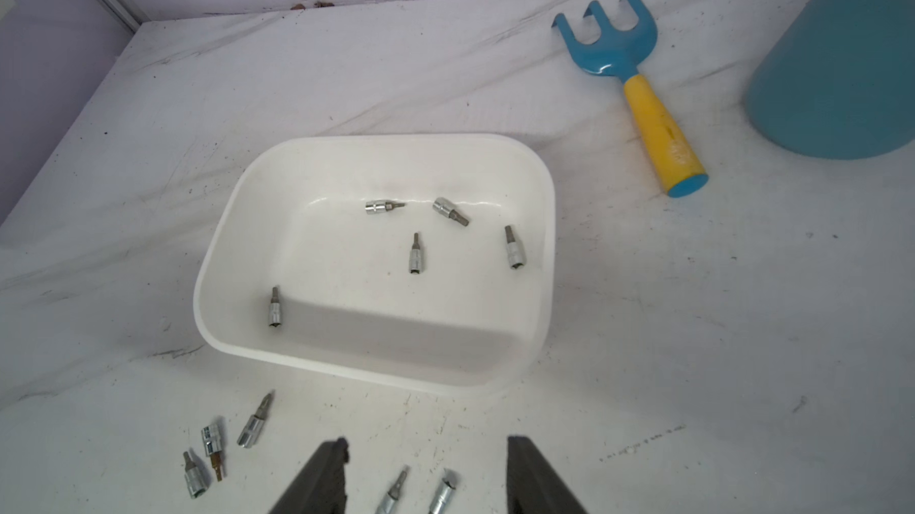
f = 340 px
sideways alignment to the rake at x=625, y=60: 17 cm right.
Wrist image vertical direction from the gripper's centerline for the rake at x=625, y=60: Up.
the rake at x=625, y=60 along-axis offset from the jaw tips: 27 cm.
